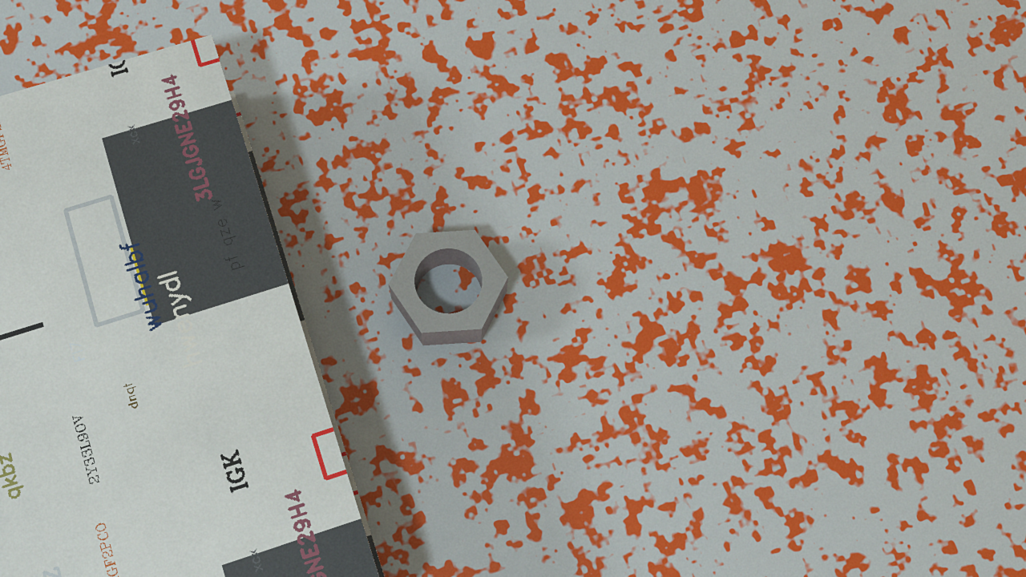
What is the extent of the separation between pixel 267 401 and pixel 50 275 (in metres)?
0.059

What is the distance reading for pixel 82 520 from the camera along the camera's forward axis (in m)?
0.314

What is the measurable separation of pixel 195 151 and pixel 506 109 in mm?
87

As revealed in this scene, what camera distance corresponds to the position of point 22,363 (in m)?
0.323

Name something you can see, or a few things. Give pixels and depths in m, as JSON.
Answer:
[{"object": "nut", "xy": [437, 255], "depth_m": 0.360}]

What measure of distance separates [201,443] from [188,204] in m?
0.057

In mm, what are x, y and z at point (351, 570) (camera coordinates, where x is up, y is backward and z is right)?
(-62, -312, -35)

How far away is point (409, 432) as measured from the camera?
35.7cm

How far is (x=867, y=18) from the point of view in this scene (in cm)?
39.2

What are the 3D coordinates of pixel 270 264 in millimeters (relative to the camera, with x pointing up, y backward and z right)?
(6, -331, -56)

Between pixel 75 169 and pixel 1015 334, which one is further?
pixel 1015 334

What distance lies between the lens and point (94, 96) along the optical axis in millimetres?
341

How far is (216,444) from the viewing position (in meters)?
0.319

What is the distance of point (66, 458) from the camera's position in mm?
317

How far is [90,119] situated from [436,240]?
0.287 feet

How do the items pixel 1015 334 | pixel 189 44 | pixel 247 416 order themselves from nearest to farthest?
1. pixel 247 416
2. pixel 189 44
3. pixel 1015 334

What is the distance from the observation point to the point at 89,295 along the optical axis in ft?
1.076

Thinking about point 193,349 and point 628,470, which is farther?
point 628,470
